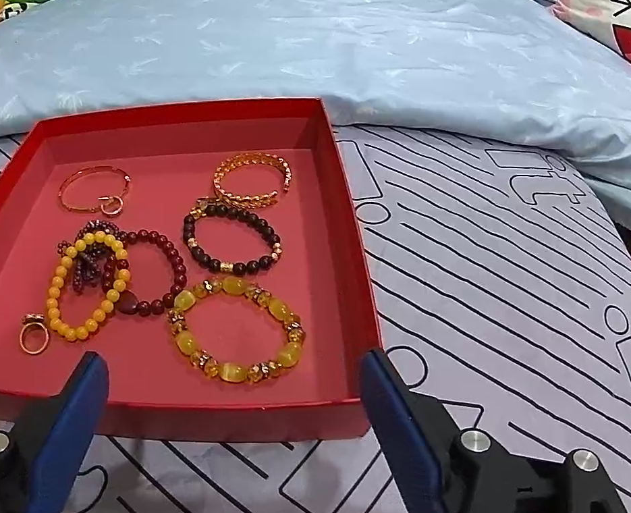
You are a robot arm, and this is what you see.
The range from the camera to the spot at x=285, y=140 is 0.333 metres.
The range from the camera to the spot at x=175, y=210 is 0.287 metres.
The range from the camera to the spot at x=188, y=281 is 0.246 metres.
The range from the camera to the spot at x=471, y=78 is 0.407 metres.
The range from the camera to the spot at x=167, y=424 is 0.161 metres.
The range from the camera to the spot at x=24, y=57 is 0.409 metres.
